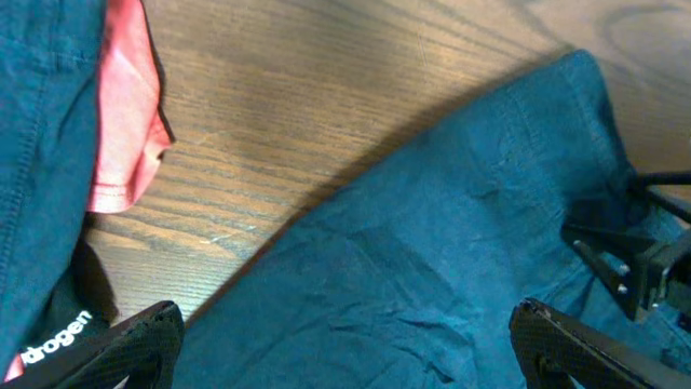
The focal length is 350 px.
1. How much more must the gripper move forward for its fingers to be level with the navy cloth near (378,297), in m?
about 0.136 m
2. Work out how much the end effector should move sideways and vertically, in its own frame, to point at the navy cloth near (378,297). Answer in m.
right 0.023 m and down 0.116 m
